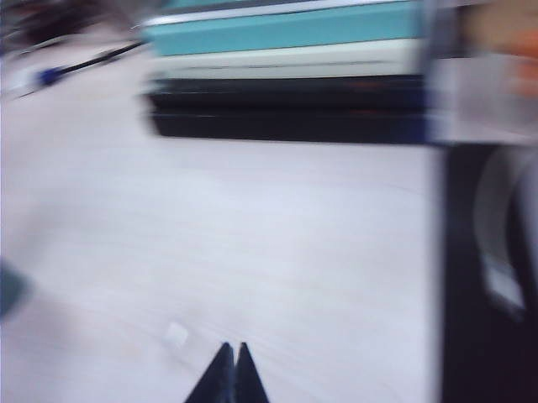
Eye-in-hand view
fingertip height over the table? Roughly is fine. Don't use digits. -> fifteen centimetres
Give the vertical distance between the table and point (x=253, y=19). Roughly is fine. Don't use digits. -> ten centimetres
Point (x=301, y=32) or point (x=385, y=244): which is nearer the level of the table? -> point (x=385, y=244)
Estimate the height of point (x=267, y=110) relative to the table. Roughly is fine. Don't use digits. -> three centimetres
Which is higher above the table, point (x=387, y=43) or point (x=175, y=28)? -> point (x=175, y=28)
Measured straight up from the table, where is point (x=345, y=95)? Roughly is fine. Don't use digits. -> four centimetres
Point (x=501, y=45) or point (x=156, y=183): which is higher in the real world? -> point (x=501, y=45)
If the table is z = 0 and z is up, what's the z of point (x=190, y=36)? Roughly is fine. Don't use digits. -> nine centimetres
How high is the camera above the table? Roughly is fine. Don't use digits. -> twenty-four centimetres
